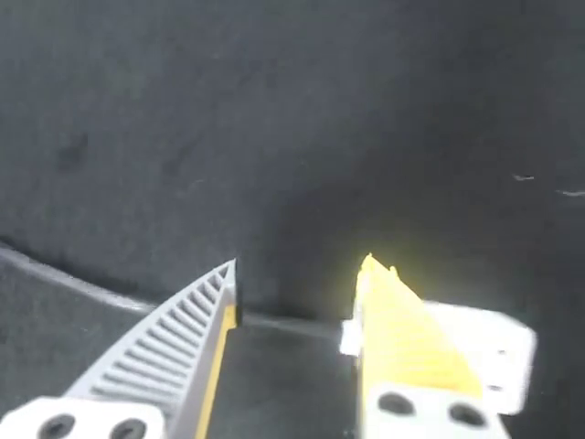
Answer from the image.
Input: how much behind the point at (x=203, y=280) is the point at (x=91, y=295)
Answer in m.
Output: 0.033 m.
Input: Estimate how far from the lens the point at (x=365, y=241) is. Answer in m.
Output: 0.146 m.
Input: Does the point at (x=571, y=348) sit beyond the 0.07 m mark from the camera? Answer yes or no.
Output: Yes.
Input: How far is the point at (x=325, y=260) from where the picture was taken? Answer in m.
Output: 0.145 m.
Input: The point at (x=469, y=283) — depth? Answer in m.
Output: 0.148 m.
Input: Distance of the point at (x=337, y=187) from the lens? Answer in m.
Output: 0.145 m.
